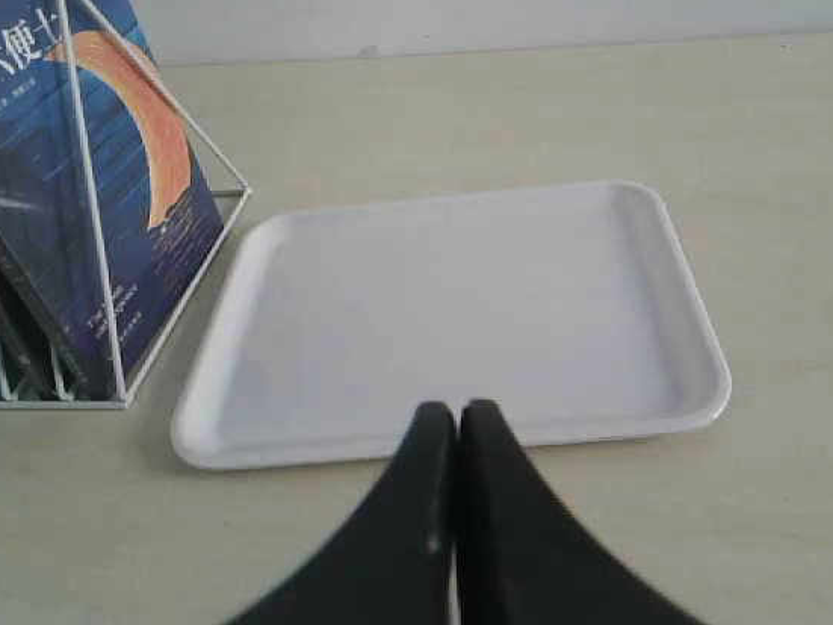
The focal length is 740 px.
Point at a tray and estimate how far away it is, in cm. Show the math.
Location: (466, 303)
Opposite edges: (202, 343), (703, 303)
Apparent size = √((703 − 202)² + (343 − 303)²) = 503 px
Real size ≈ 26.4 cm
Distance from the camera = focal length × real size ÷ apparent size = 740 × 26.4 ÷ 503 = 38.8 cm
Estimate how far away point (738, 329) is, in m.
0.376
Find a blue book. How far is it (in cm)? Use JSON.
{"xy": [26, 153], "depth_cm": 34.2}
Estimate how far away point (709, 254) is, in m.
0.422
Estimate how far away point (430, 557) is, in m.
0.075
